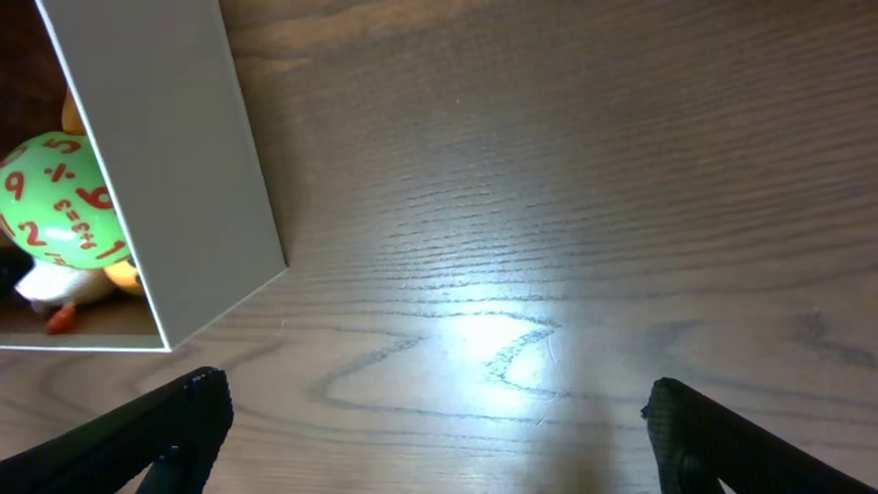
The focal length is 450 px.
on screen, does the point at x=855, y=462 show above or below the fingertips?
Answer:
below
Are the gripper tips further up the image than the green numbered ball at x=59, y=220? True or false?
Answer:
false
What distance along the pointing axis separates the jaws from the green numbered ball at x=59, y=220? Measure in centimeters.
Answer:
9.8 centimeters
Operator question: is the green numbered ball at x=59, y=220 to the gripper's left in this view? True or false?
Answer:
true
